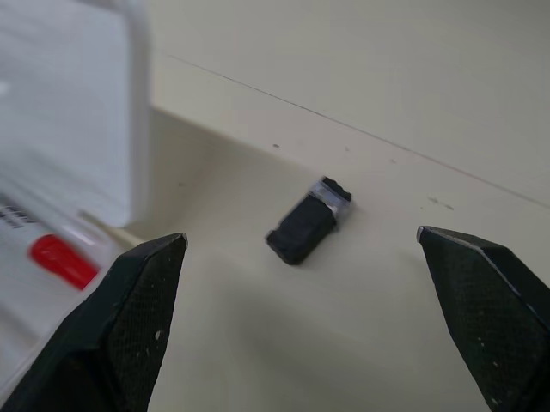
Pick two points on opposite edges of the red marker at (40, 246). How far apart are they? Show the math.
Physical size ≈ 1.3 cm
Edges: (32, 259), (51, 233)
Apparent size = sqrt((51 - 32)^2 + (259 - 233)^2) = 32 px
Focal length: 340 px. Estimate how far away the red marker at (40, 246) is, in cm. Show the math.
Distance from the camera = focal length * physical size / apparent size = 340 * 1.3 / 32 = 13.8 cm
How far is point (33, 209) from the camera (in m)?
0.164
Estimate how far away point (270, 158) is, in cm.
18.6
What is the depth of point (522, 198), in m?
0.167
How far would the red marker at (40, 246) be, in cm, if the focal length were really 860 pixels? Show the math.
Distance from the camera = focal length * physical size / apparent size = 860 * 1.3 / 32 = 34.9 cm
